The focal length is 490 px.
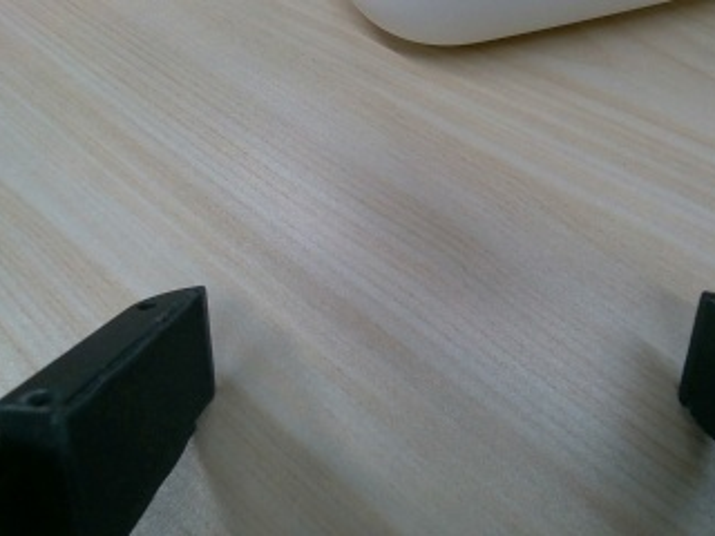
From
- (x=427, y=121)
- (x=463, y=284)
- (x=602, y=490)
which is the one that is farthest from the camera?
(x=427, y=121)

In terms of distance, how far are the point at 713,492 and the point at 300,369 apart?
0.08 meters

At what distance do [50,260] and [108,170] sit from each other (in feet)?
0.09

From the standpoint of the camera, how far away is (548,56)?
138 mm

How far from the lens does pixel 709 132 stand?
0.12m

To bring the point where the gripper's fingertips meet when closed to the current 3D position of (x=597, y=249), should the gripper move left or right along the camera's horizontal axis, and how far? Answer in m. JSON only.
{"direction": "right", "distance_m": 0.038}

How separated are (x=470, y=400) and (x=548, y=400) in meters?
0.02

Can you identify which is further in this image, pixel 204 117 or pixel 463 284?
pixel 204 117

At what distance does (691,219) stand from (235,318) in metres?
0.11

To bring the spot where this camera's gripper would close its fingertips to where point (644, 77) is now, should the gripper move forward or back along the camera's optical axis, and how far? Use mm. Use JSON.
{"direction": "forward", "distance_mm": 21}

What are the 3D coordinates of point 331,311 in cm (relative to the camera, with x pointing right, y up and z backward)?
(-0.5, -1.0, -10.8)

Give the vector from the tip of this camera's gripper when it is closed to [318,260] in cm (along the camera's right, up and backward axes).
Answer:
(-2.7, 0.8, -0.3)

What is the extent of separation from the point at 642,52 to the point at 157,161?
0.14m

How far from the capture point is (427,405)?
0.320 feet

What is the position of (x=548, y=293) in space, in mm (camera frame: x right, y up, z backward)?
(43, -6, -106)

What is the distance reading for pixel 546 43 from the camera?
14.0 centimetres

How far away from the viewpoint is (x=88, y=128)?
0.14m

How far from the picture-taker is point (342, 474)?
93 millimetres

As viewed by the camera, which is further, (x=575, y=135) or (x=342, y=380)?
(x=575, y=135)

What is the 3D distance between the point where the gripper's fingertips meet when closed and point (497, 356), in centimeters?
2.0

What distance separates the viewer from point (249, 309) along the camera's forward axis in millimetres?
110

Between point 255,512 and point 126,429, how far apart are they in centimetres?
4.0

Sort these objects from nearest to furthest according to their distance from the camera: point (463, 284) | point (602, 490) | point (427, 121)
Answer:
point (602, 490)
point (463, 284)
point (427, 121)

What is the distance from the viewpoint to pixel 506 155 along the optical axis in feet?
0.40

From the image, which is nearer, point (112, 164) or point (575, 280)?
point (575, 280)

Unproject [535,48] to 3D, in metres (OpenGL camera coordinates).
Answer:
(0.053, 0.065, -0.139)

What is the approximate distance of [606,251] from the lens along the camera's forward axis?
109 mm
